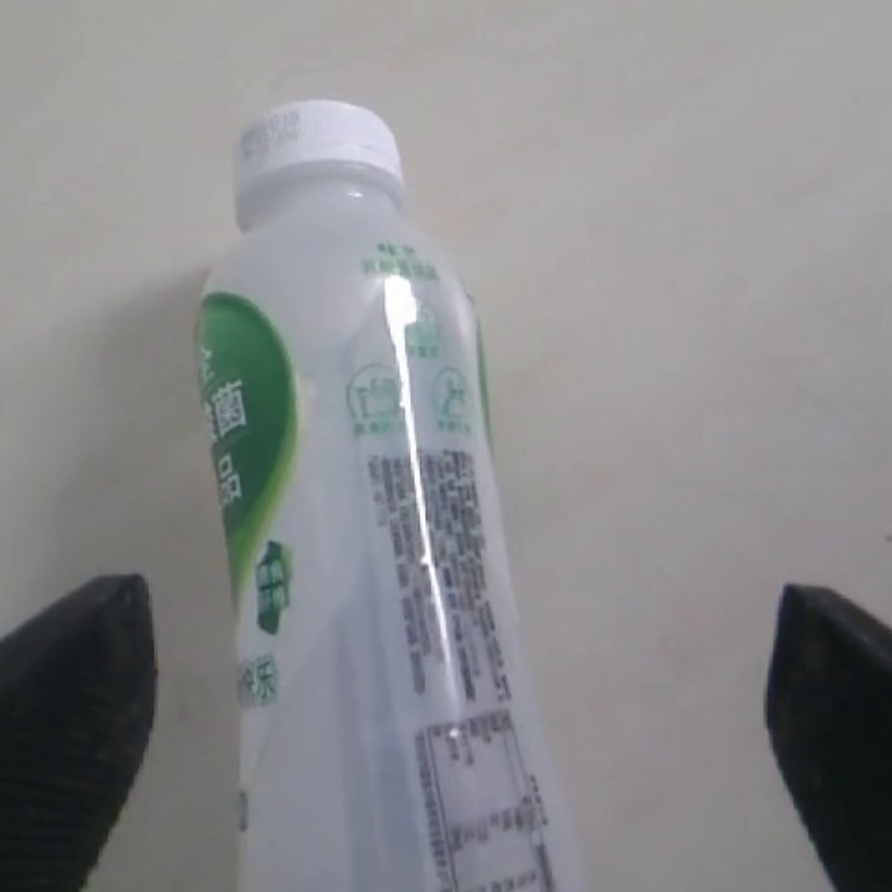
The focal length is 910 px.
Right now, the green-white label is 0.053 metres from the gripper tips.
